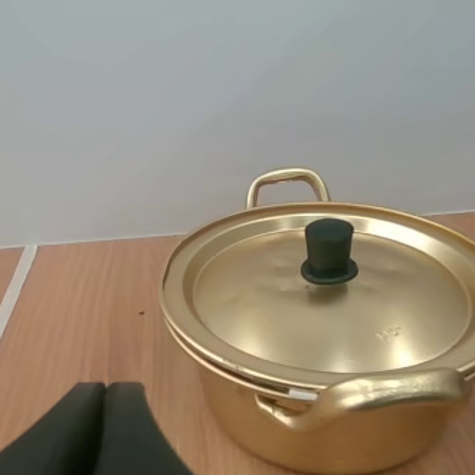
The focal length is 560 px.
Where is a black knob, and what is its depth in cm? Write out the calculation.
Position in the image: (327, 251)
Endpoints: (329, 218), (329, 284)
Size in pixels = 284 - 218 = 66 px
Actual size ~ 3.3 cm
Depth = focal length * actual size / size in pixels = 560 * 3.3 / 66 = 28.0 cm
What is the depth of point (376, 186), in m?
0.473
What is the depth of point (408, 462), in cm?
26.8
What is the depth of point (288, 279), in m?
0.278
